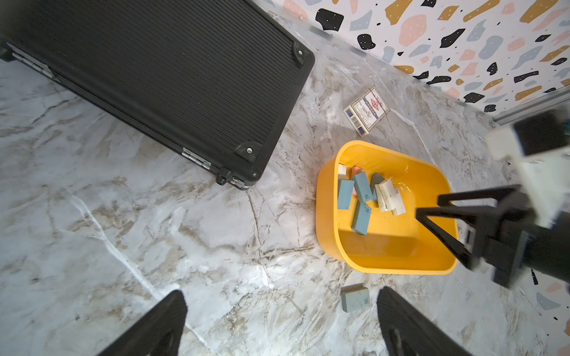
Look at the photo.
Tell me how far into the scene the blue eraser located at 363,213 sits, measured from the camera.
(a) 18.1 centimeters (b) 32.1 centimeters
-> (b)
If the end effector wanted to touch the grey eraser located at 355,298, how should it shift along each of its own axes?
(a) left: 10.7 centimeters / up: 18.2 centimeters / forward: 12.9 centimeters (b) left: 10.7 centimeters / down: 18.2 centimeters / forward: 12.9 centimeters (c) right: 10.7 centimeters / down: 18.2 centimeters / forward: 12.9 centimeters (d) right: 10.7 centimeters / up: 18.2 centimeters / forward: 12.9 centimeters
-> (c)
Am I to the right of the blue eraser located at 363,213, meaning I should slide left?
(a) Yes (b) No
-> (b)
Is the gripper going to be short of the black case located at 199,71 even after moving 40 centimeters in the direction it points?
(a) Yes (b) No
-> (b)
What move in the plane perpendicular to the gripper's axis makes the tool tip face the black case located at 199,71 head-on?
(a) right: 8.9 centimeters / down: 9.3 centimeters (b) right: 8.9 centimeters / up: 9.3 centimeters (c) left: 8.9 centimeters / down: 9.3 centimeters (d) left: 8.9 centimeters / up: 9.3 centimeters
-> (d)
